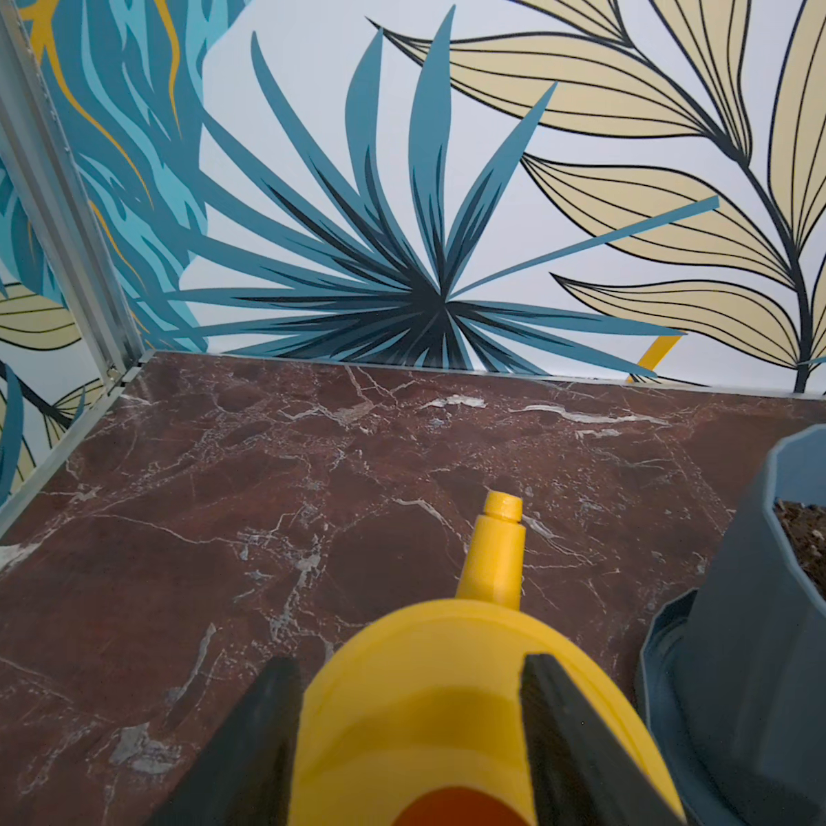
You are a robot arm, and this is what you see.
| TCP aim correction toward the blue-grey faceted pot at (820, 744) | 12.3 cm to the right, 5.7 cm down. |
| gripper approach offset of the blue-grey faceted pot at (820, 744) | 1.8 cm. |
